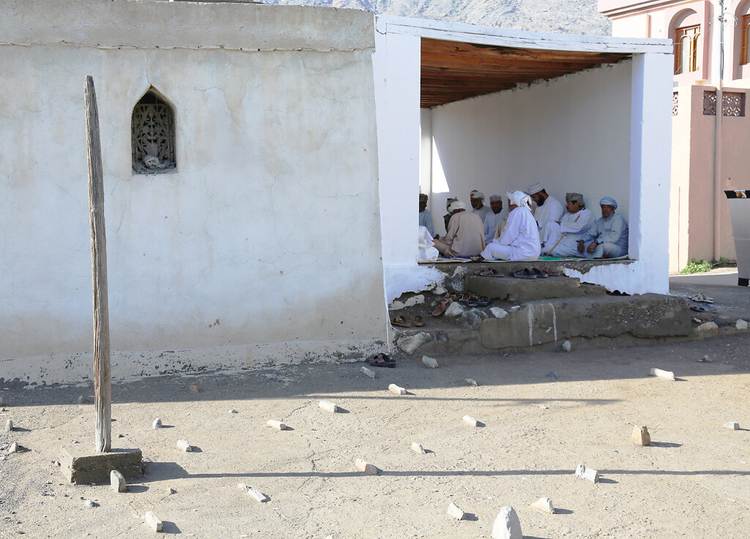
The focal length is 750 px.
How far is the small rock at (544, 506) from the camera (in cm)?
346.7
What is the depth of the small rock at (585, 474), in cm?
388.1
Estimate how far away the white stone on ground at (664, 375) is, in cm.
623.8
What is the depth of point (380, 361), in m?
6.535
